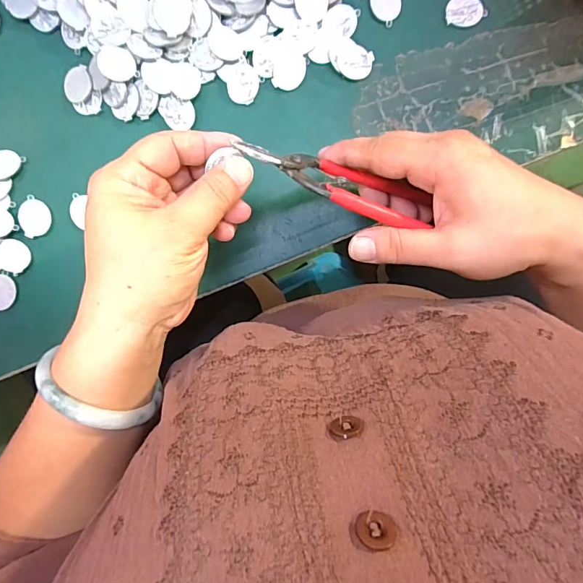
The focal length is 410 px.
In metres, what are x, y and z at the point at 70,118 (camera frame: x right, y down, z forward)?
(-0.157, -0.122, 0.286)

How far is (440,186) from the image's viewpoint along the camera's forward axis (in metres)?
0.213

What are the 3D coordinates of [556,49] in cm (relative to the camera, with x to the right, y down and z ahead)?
(18.4, -16.9, 29.4)

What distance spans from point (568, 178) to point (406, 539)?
3.928ft

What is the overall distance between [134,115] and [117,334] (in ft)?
0.561

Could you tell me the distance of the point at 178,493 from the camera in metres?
0.152

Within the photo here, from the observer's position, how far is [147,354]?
0.708 ft

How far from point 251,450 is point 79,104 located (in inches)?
10.48

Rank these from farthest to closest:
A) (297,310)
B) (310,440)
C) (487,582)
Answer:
1. (297,310)
2. (310,440)
3. (487,582)

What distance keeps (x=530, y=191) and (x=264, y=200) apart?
16.3cm

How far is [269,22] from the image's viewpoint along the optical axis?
280mm

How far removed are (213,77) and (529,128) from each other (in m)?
0.225

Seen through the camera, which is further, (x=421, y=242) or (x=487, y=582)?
(x=421, y=242)

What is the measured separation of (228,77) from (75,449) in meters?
0.251

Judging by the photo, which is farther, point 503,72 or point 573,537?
point 503,72

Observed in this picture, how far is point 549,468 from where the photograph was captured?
0.141m

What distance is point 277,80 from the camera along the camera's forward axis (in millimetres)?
286

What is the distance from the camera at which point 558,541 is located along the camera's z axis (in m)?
0.129

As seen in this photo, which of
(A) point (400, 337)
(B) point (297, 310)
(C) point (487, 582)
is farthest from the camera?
(B) point (297, 310)

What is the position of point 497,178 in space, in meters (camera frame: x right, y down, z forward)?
(0.100, -0.055, 0.205)

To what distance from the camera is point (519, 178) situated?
20.7 centimetres

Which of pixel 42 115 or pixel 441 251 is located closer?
pixel 441 251

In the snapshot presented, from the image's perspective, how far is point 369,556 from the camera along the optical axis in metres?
0.131
